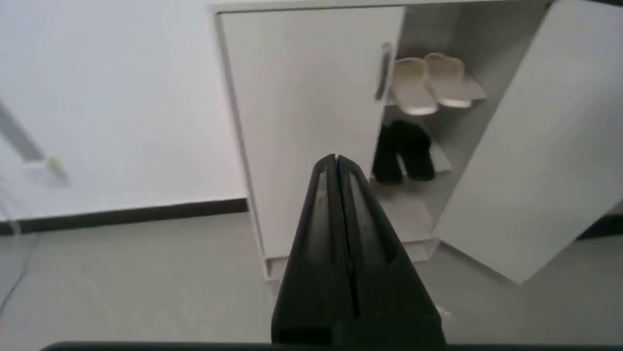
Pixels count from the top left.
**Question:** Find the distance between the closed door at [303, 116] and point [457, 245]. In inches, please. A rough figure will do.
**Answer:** About 23 in apart.

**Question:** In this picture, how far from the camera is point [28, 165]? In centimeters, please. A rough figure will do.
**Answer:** About 80 cm.

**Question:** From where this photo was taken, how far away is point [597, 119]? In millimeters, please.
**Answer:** Point [597, 119] sits about 499 mm away.

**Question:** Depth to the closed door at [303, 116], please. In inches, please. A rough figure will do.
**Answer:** It's 20 in away.

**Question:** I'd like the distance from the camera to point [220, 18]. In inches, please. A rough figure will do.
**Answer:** Roughly 15 in.

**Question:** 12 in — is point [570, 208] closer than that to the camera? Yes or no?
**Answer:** no

